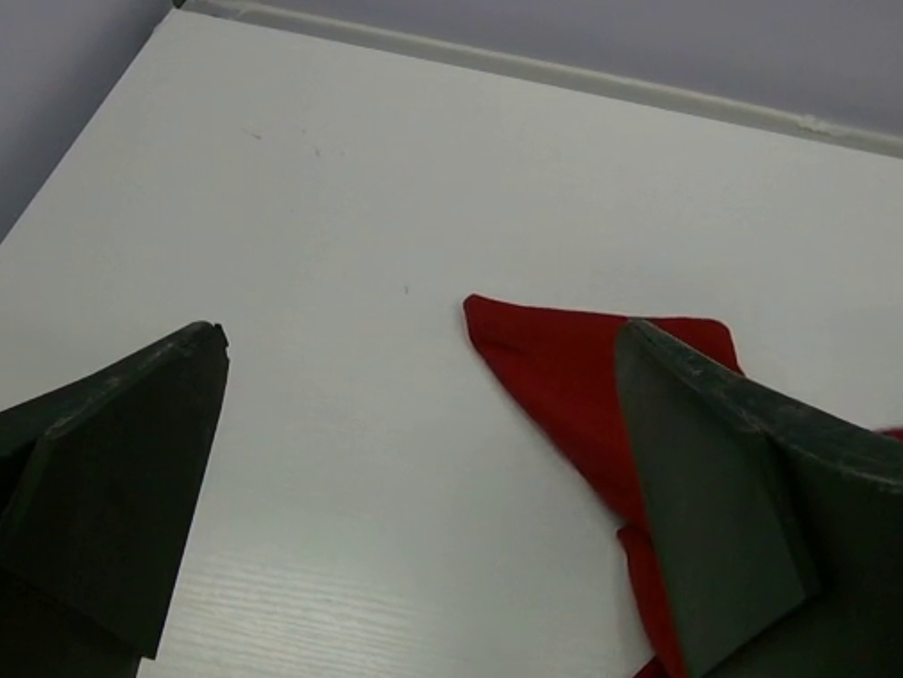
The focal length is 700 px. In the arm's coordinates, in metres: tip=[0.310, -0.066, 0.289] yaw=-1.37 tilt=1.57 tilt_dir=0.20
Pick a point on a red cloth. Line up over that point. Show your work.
Red cloth: pixel (548, 355)
Going straight down, the gripper lands at: (381, 619)
Error right in the picture ≈ 0.099 m
Error up in the picture ≈ 0.157 m
Picture right, in the arm's axes = (cos(yaw), sin(yaw)) = (cos(-1.37), sin(-1.37)) = (0.199, -0.980)
Picture up, in the arm's axes = (-sin(yaw), cos(yaw)) = (0.980, 0.199)
Move = error right × picture right + error up × picture up = 0.099 × (0.199, -0.980) + 0.157 × (0.980, 0.199) = (0.174, -0.066) m
New position = tip + move = (0.310, -0.066) + (0.174, -0.066) = (0.484, -0.132) m
Distance to move = √(0.174² + (-0.066)²) = 0.186 m
Lined up before the move (within 0.02 m)? 0.186 ≥ 0.02, so no
